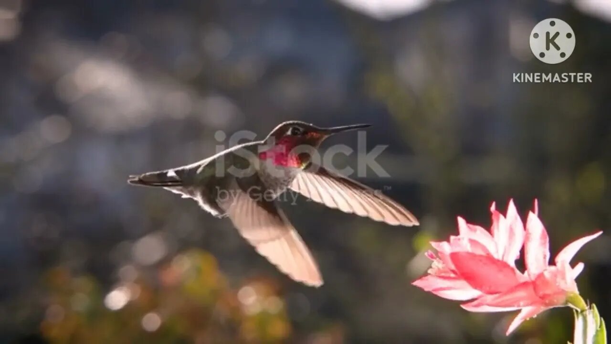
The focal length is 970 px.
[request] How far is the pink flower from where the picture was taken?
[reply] 326 mm
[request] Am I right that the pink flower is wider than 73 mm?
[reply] no
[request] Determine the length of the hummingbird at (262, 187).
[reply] 112 mm
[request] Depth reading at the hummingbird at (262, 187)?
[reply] 379 mm
